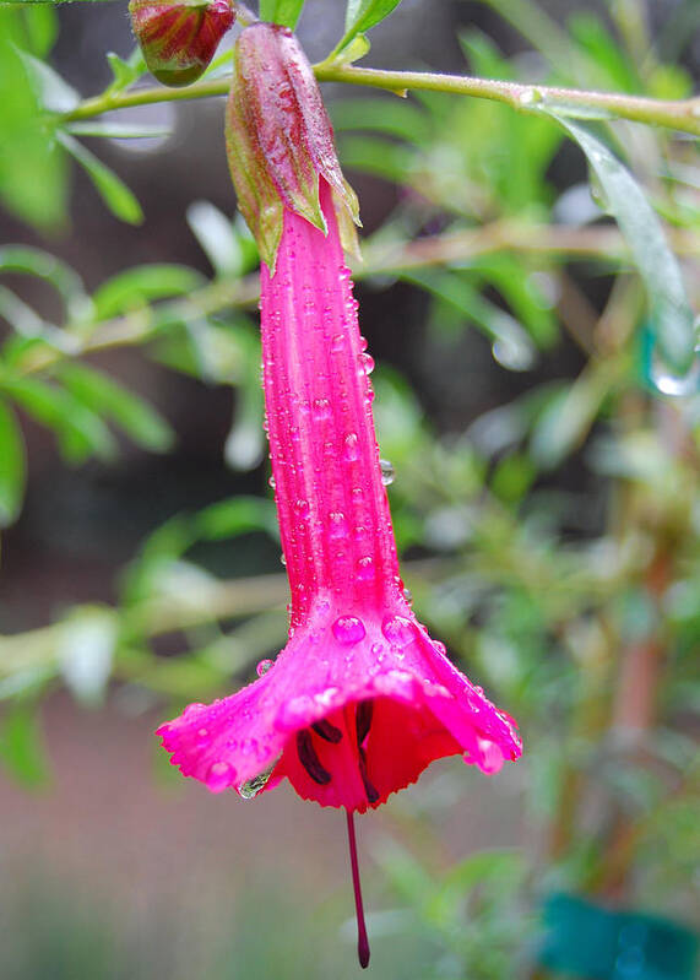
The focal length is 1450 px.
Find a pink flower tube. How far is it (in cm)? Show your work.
Location: (335, 569)
Endpoints: (283, 39), (364, 959)
Apparent size = sqrt((364 - 283)^2 + (959 - 39)^2) = 924 px
Real size ≈ 7.6 cm
Depth = focal length * real size / apparent size = 1450 * 7.6 / 924 = 11.9 cm
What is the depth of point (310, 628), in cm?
11.9
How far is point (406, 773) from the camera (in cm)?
11.9
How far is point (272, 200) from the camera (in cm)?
12.0
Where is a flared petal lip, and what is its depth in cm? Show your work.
Location: (323, 692)
Endpoints: (158, 731), (479, 689)
Apparent size = sqrt((479 - 158)^2 + (731 - 689)^2) = 324 px
Real size ≈ 2.5 cm
Depth = focal length * real size / apparent size = 1450 * 2.5 / 324 = 11.2 cm
